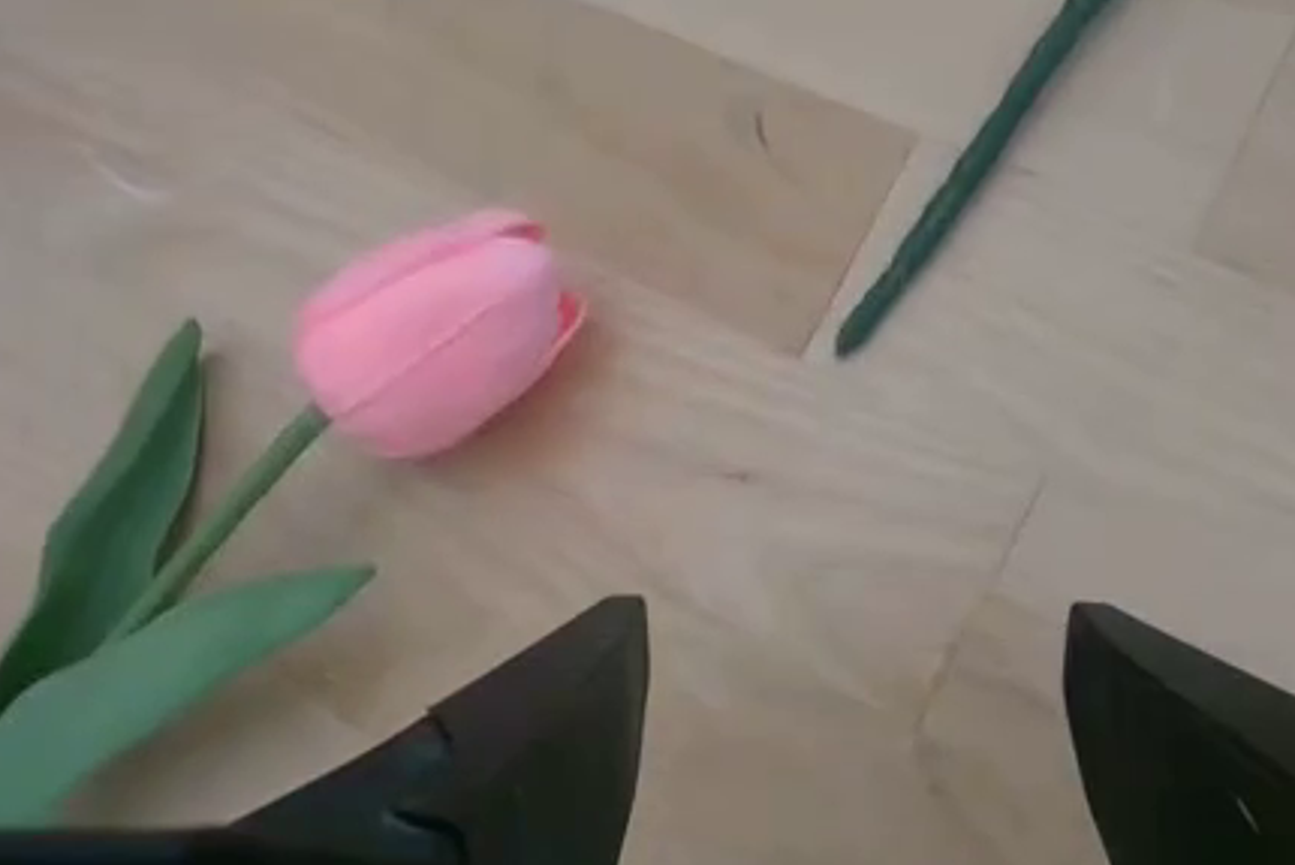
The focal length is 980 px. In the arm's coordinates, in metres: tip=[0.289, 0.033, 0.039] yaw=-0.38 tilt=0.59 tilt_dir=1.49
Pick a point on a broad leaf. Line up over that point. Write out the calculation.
Broad leaf: at (100, 703)
Spot straight below the gripper: (898, 641)
Error right in the image ≈ -0.122 m
Error up in the image ≈ -0.010 m
Image right, in the arm's axes = (cos(yaw), sin(yaw)) = (cos(-0.38), sin(-0.38)) = (0.929, -0.371)
Image up, in the arm's axes = (-sin(yaw), cos(yaw)) = (0.371, 0.929)
Move = error right × image right + error up × image up = -0.122 × (0.929, -0.371) + (-0.010) × (0.371, 0.929) = (-0.117, 0.036) m
Target = tip + move = (0.289, 0.033) + (-0.117, 0.036) = (0.172, 0.069) m
Length of the move = √((-0.117)² + 0.036²) = 0.122 m
Lined up to begin with (within 0.02 m)? 0.122 ≥ 0.02, so no
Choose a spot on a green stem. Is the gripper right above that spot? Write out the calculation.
Green stem: at (296, 435)
Spot straight below the gripper: (898, 641)
Error right in the image ≈ -0.098 m
Error up in the image ≈ 0.034 m
Image right, in the arm's axes = (cos(yaw), sin(yaw)) = (cos(-0.38), sin(-0.38)) = (0.929, -0.371)
Image up, in the arm's axes = (-sin(yaw), cos(yaw)) = (0.371, 0.929)
Move = error right × image right + error up × image up = -0.098 × (0.929, -0.371) + 0.034 × (0.371, 0.929) = (-0.078, 0.068) m
Target = tip + move = (0.289, 0.033) + (-0.078, 0.068) = (0.211, 0.101) m
Length of the move = √((-0.078)² + 0.068²) = 0.103 m
Lined up (within 0.02 m)? 0.103 ≥ 0.02, so no
